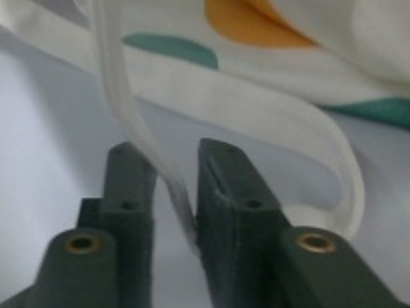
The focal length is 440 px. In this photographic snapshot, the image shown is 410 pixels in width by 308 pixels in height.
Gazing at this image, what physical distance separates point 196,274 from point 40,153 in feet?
0.303

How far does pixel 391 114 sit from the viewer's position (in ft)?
0.634

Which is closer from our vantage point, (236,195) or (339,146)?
(236,195)

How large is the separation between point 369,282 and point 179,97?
0.148 m

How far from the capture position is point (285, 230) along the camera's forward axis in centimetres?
7.8

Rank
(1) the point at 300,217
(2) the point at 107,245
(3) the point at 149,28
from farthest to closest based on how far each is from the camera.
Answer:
1. (3) the point at 149,28
2. (1) the point at 300,217
3. (2) the point at 107,245

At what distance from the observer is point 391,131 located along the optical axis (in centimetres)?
19.9

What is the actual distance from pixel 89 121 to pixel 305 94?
0.099 m

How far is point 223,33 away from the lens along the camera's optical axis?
220mm

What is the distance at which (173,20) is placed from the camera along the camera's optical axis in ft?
0.727

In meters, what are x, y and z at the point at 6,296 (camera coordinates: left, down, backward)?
(0.074, 0.054, -0.154)

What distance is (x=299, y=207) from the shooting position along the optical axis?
175 millimetres

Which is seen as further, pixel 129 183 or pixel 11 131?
pixel 11 131

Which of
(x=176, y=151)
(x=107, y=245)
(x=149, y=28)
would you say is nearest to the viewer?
(x=107, y=245)

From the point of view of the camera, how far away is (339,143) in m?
0.183

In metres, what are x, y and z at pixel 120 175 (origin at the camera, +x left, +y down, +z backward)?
(0.018, 0.004, -0.091)

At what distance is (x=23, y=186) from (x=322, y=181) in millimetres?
127

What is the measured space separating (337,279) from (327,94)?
140mm

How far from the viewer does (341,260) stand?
0.230 feet

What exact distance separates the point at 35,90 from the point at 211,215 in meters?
0.163

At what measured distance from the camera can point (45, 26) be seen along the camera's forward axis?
22.8cm

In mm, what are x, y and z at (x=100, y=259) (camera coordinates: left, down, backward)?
(16, 16, -65)

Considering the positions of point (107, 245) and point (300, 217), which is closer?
point (107, 245)
